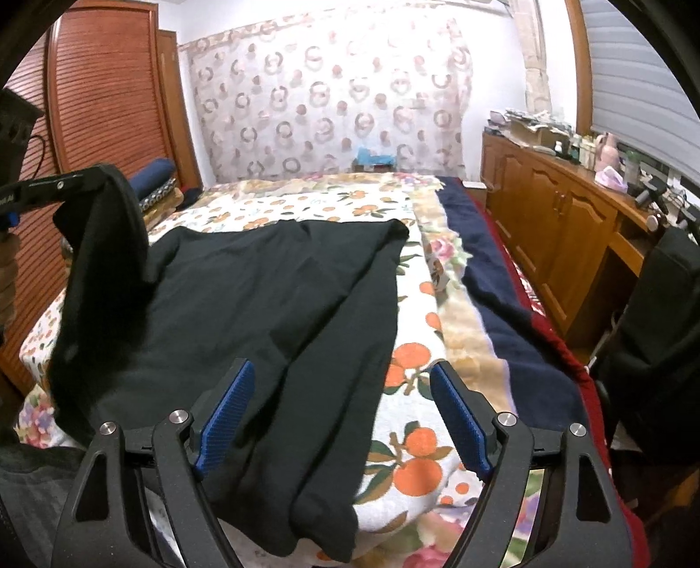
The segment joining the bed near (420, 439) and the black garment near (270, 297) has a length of 0.171 m.
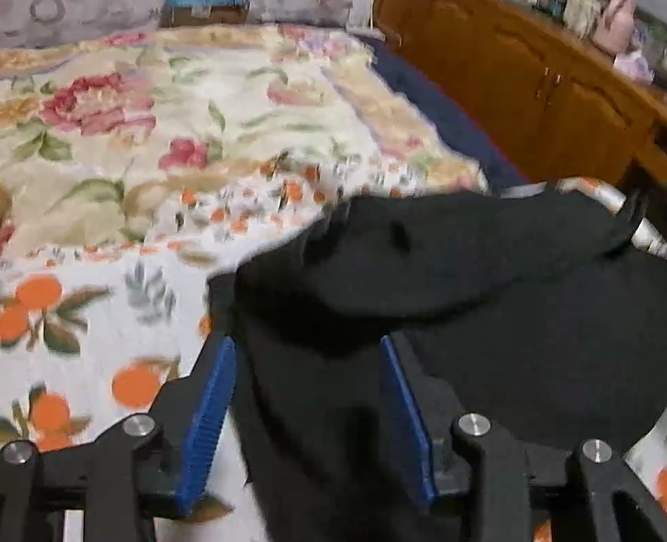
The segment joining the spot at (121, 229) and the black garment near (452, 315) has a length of 0.501 m.
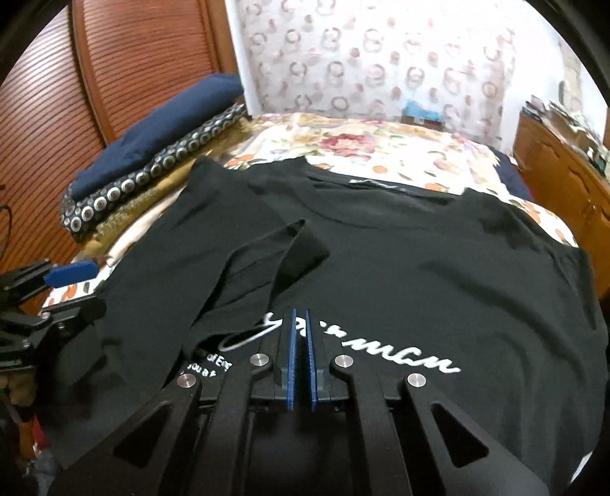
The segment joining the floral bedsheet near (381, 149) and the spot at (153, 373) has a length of 1.049 m.
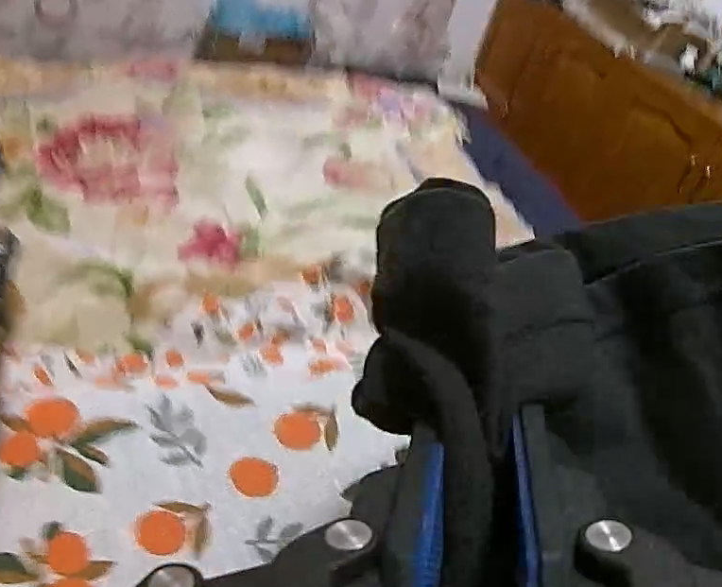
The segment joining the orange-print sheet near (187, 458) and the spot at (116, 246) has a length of 0.566 m.
